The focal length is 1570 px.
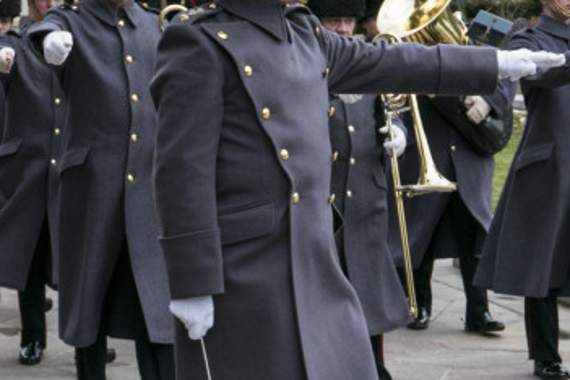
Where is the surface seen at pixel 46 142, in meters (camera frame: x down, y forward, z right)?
(-0.25, 8.18, -1.25)

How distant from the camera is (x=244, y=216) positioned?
4.17 metres

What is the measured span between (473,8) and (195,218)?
28.6 meters

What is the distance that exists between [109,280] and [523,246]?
208 cm

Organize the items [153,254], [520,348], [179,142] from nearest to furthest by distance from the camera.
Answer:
1. [179,142]
2. [153,254]
3. [520,348]

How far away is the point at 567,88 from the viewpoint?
24.2ft

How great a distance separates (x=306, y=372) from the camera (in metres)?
4.11

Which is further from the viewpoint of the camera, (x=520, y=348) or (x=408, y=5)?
(x=520, y=348)

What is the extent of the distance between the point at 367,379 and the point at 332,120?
9.17 feet

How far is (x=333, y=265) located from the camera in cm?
430

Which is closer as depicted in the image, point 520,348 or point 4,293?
point 520,348

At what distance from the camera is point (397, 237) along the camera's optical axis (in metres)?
8.69

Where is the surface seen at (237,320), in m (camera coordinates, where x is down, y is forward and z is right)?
(0.35, 4.17, -0.12)

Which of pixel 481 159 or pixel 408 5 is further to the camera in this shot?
pixel 481 159

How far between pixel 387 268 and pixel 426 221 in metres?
2.09

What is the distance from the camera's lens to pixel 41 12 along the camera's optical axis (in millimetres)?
8689

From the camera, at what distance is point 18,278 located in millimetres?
7787

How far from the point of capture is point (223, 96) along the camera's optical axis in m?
4.20

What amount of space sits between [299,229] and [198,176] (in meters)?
0.31

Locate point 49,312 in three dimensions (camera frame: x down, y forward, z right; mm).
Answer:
(759, 9741, -1459)

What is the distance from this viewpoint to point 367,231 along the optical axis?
22.3ft

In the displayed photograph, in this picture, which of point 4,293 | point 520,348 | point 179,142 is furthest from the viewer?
point 4,293

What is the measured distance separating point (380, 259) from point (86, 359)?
4.34ft
